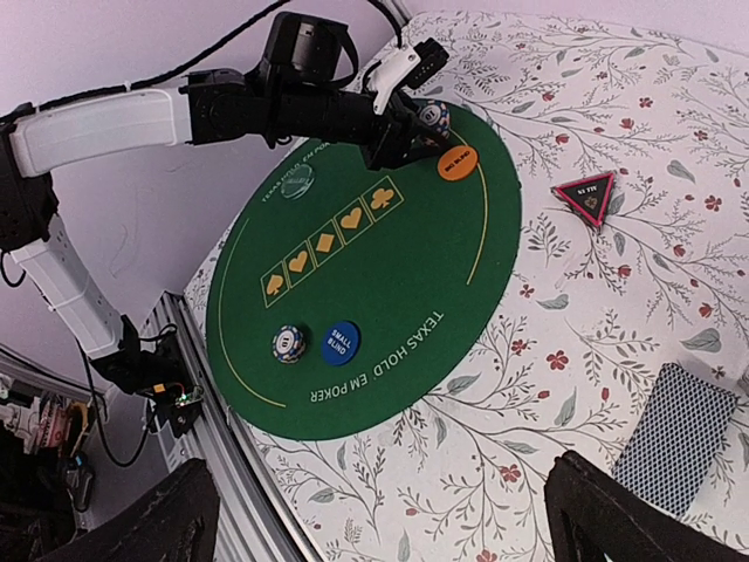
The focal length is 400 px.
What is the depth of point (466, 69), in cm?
50.4
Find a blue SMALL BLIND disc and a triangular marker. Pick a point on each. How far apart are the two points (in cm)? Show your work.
Blue SMALL BLIND disc: at (341, 342), depth ≈ 41.0 cm
Triangular marker: at (585, 197), depth ≈ 32.2 cm
Offset across the image ≈ 26.5 cm
Depth offset = 41.0 - 32.2 = 8.8 cm
Straight-line distance = √(offset across the image² + depth offset²) = √(26.5² + 8.8²) = 27.9 cm
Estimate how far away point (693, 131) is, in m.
0.286
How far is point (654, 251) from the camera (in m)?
0.276
